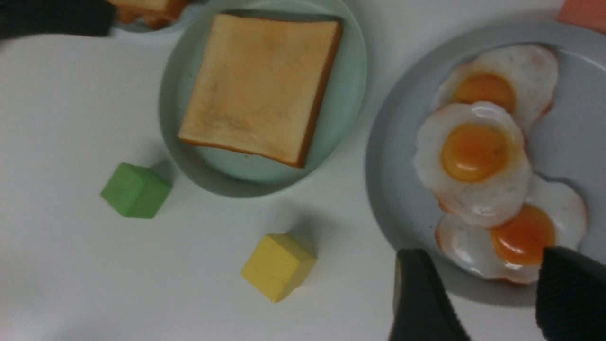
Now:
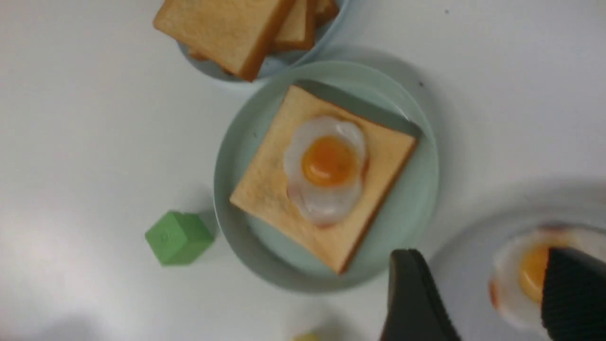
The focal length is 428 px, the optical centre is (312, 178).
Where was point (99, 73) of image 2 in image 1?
[26, 72]
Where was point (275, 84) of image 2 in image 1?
[199, 22]
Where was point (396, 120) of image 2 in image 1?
[317, 20]
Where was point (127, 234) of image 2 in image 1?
[83, 211]
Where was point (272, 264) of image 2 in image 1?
[234, 185]
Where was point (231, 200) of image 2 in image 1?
[180, 136]
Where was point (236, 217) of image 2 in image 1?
[189, 153]
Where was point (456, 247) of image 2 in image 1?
[395, 105]
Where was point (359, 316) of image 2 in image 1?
[326, 203]
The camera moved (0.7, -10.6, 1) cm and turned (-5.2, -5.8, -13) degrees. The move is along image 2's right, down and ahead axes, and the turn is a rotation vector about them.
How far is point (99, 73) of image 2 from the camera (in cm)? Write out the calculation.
In image 1: (26, 72)
Lens distortion: small
Corrected for the turn = (26, 72) rotated by (5.2, 5.8, 13) degrees = (110, -19)
Parallax in y = -19 - 73 = -92 px
Pixels from centre = -19 - 178 = -197 px
Depth = (focal length · move down - pixels from centre · move ahead) / parallax = (428 · (-10.6) - (-197) · 1) / (-92) = (-4536.8 - (-197)) / (-92) = -4339.8 / (-92) = 47.2 cm
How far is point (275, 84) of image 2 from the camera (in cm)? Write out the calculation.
In image 1: (199, 22)
Lens distortion: small
Corrected for the turn = (199, 22) rotated by (5.2, 5.8, 13) degrees = (283, -38)
Parallax in y = -38 - 84 = -122 px
Pixels from centre = -38 - 178 = -216 px
Depth = (focal length · move down - pixels from centre · move ahead) / parallax = (428 · (-10.6) - (-216) · 1) / (-122) = (-4536.8 - (-216)) / (-122) = -4320.8 / (-122) = 35.4 cm
